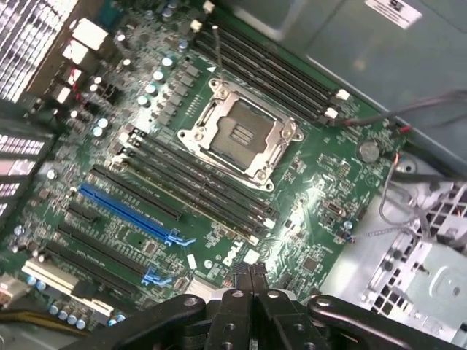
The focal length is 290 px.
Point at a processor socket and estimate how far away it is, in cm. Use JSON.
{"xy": [241, 135], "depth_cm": 26.9}
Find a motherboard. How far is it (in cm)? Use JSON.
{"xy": [208, 165], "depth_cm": 26.9}
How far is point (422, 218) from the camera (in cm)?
29.2
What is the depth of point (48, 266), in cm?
25.4
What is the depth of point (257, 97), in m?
0.270
